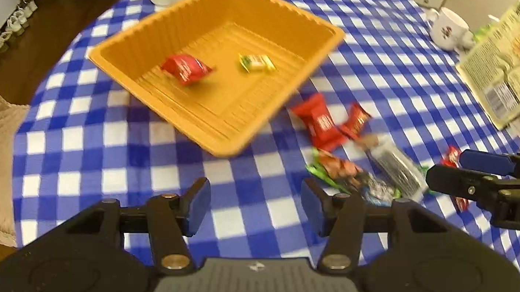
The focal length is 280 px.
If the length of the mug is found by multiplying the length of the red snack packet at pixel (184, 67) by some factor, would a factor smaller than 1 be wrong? yes
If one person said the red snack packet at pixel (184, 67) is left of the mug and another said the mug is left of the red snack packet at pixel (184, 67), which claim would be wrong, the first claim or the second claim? the second claim
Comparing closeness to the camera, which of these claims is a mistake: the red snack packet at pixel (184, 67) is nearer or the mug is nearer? the mug is nearer
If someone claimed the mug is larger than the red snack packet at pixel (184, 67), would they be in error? no
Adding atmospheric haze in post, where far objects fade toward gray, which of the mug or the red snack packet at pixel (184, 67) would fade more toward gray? the mug
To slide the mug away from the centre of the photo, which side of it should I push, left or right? left
